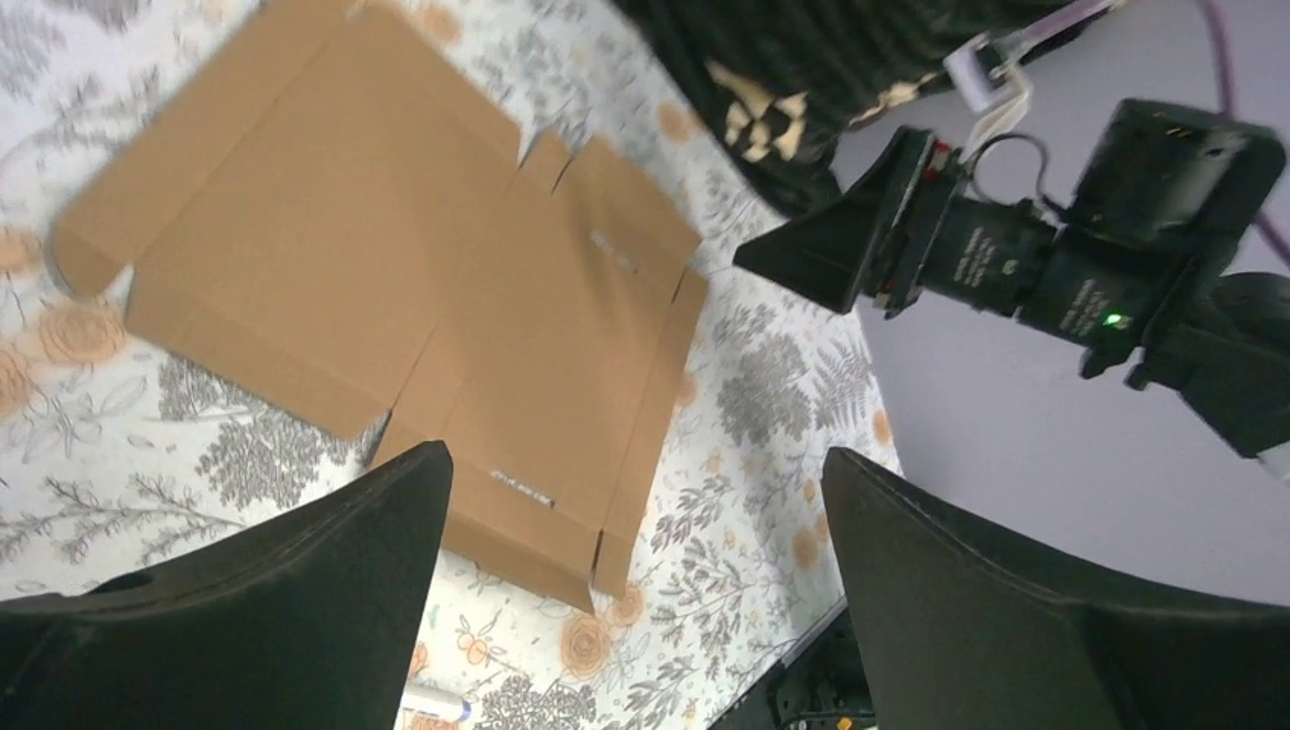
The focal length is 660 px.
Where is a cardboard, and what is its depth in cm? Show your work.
Location: (382, 272)
Opposite edges: (171, 102), (663, 439)
Size in the image = sqrt((663 - 171)**2 + (439 - 102)**2) = 596 px
True size ~ 35.2 cm
Distance = focal length * true size / size in the image = 660 * 35.2 / 596 = 39.0 cm
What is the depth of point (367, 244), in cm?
36.7
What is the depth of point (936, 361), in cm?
78.3
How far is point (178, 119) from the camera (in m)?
0.313
